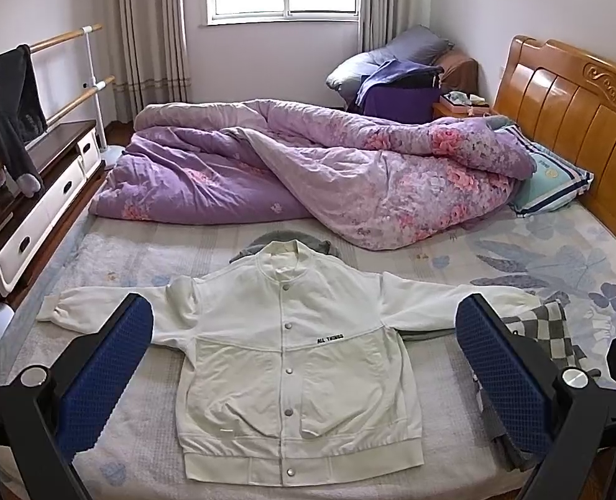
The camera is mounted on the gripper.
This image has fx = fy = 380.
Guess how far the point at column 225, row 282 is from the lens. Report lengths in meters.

1.02 metres.

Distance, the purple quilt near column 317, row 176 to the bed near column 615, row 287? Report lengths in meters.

1.07 metres.

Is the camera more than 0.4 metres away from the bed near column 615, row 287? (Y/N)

Y.

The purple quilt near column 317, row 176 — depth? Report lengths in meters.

1.23 metres.

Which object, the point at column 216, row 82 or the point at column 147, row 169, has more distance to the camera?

The point at column 216, row 82.

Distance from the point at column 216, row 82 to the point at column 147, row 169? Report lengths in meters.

2.22 metres.

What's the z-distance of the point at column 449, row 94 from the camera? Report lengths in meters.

2.27 metres.

